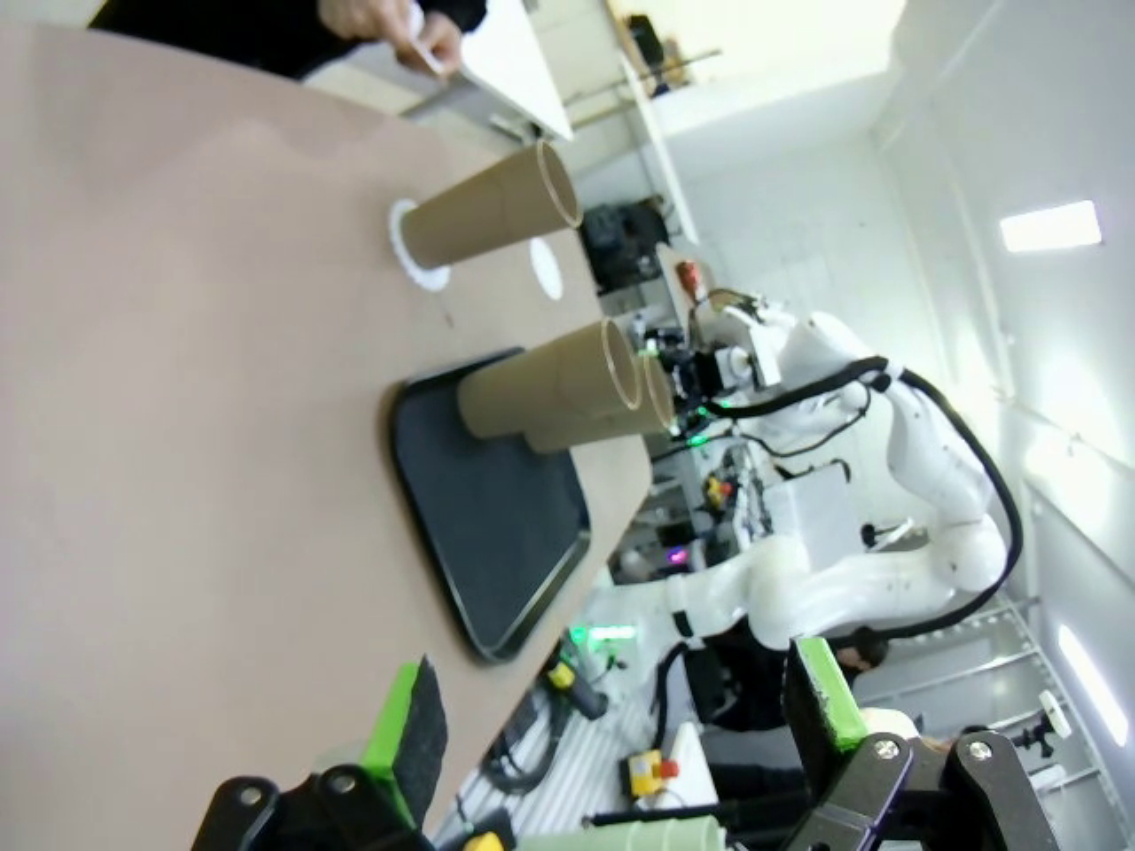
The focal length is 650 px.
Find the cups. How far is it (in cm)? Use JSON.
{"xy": [488, 202], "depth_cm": 55.0}
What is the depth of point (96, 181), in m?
0.28
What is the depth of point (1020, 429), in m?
3.48
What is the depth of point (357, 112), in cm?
56.2
